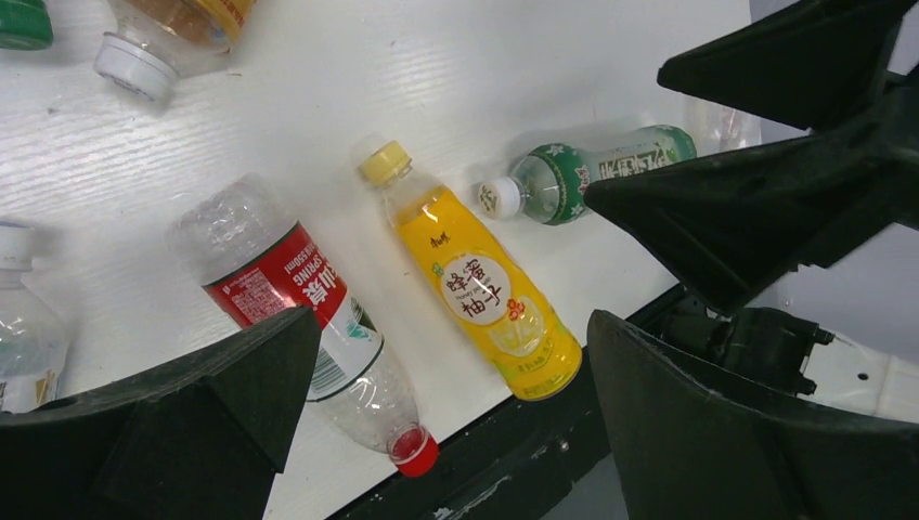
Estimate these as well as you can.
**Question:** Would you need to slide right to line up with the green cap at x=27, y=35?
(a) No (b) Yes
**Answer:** (a) No

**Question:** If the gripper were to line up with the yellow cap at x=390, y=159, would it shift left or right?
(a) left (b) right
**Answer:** (a) left

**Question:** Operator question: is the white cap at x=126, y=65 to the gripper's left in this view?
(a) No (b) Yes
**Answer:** (b) Yes

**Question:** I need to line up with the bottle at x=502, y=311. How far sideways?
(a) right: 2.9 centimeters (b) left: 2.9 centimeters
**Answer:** (a) right: 2.9 centimeters

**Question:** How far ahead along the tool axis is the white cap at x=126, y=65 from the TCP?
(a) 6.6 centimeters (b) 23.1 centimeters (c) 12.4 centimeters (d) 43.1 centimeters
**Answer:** (c) 12.4 centimeters

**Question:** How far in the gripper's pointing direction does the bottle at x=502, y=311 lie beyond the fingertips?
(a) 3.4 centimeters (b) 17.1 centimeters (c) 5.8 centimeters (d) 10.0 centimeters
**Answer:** (d) 10.0 centimeters

